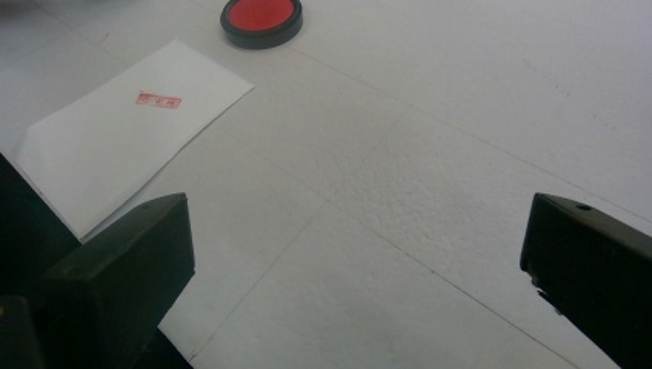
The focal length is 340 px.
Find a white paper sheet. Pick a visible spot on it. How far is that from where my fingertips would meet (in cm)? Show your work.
Where the fingertips would meet: at (351, 203), depth ≈ 11.2 cm
White paper sheet: at (91, 152), depth ≈ 22.7 cm
Forward = object depth - fingertip depth = 22.7 - 11.2 = 11.5 cm
Right of the fingertips ≈ -16.9 cm
Down from the fingertips ≈ -2.8 cm
Straight-line distance = sqrt(forward^2 + right^2 + down^2) = sqrt(11.5^2 + (-16.9)^2 + (-2.8)^2) = 20.6 cm
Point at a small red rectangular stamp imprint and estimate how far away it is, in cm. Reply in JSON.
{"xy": [148, 99], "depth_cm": 25.0}
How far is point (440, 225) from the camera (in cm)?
18.4
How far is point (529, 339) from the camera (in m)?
0.153
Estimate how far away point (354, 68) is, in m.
0.253
